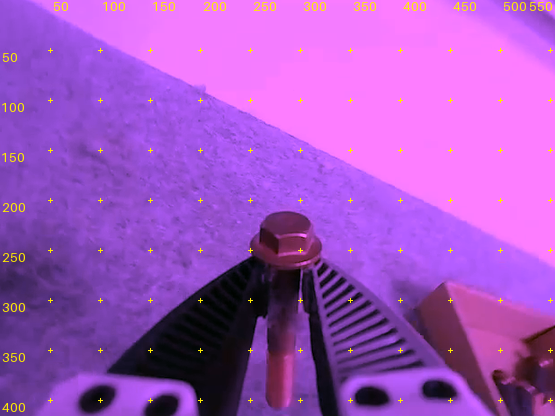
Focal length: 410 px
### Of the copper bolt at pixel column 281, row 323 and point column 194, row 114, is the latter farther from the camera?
yep

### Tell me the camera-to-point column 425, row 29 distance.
about 40.4 cm

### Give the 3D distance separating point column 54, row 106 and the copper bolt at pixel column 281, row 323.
about 28.4 cm

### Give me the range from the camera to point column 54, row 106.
about 31.7 cm

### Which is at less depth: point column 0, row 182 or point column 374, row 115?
point column 0, row 182

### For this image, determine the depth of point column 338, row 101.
about 45.5 cm

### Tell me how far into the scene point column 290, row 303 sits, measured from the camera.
about 12.1 cm

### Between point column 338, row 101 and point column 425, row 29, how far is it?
about 11.1 cm

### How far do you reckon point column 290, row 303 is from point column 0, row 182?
about 21.9 cm

